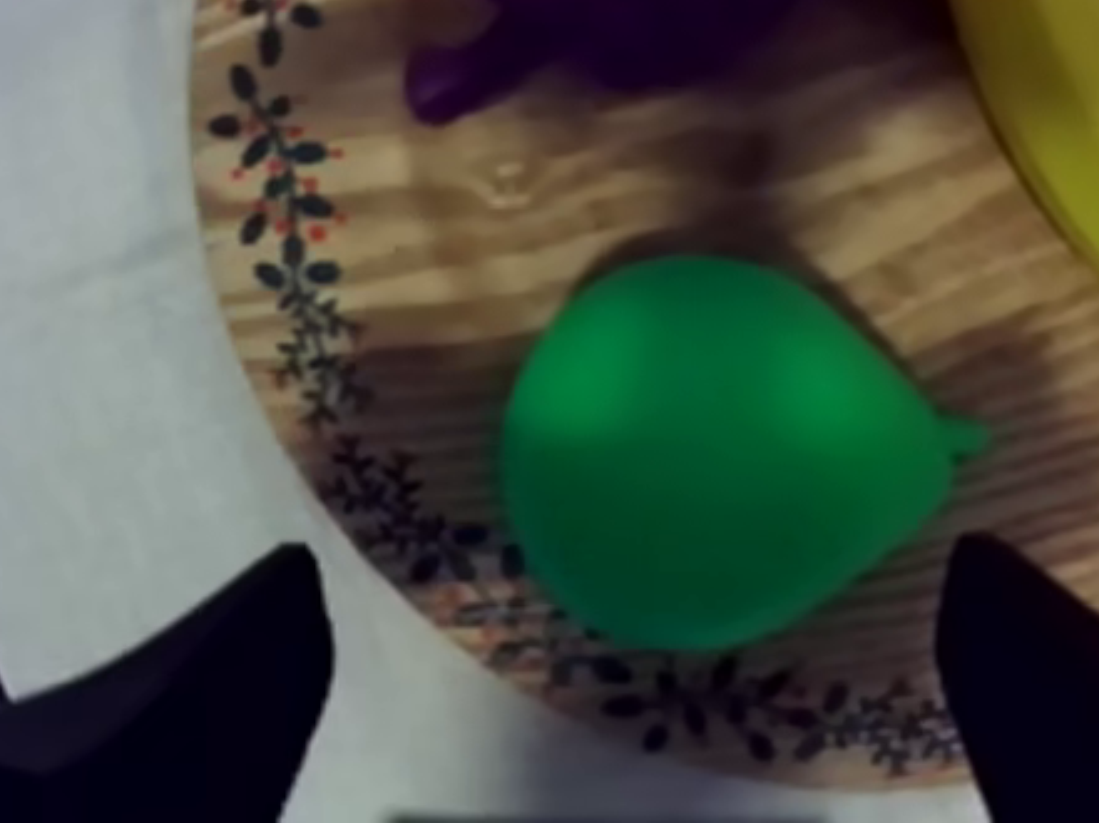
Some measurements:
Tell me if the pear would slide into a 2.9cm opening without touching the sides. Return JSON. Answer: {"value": false}
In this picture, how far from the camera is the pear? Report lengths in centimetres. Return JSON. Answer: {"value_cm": 13.9}
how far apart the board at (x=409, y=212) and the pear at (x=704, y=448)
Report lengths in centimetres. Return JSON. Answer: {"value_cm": 8.2}
